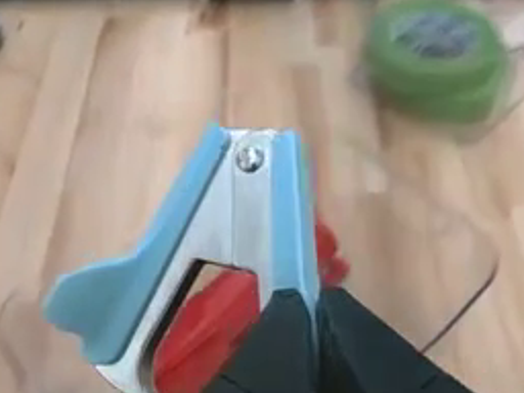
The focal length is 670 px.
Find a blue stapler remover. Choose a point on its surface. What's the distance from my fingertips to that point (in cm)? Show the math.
Where the fingertips would meet: at (309, 318), depth: about 10.9 cm
Blue stapler remover: at (236, 220), depth: about 12.5 cm
Ahead = object depth - fingertip depth = 12.5 - 10.9 = 1.6 cm
Right of the fingertips: about -1.2 cm
Down from the fingertips: about -1.6 cm
Distance = sqrt(ahead^2 + right^2 + down^2) = sqrt(1.6^2 + (-1.2)^2 + (-1.6)^2) = 2.6 cm
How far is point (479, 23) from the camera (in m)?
0.624
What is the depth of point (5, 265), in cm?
51.4
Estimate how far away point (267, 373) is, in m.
0.073
